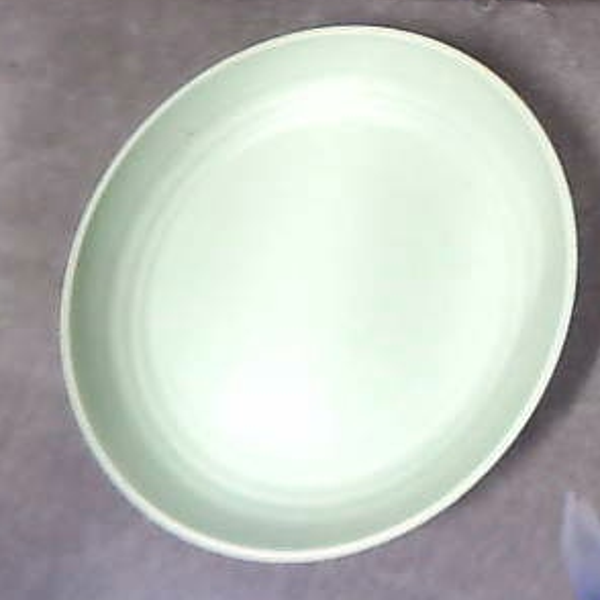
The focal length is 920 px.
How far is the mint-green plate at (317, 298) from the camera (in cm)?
32.2
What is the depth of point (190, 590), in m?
0.347
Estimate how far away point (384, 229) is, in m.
0.341
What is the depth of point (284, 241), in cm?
35.6
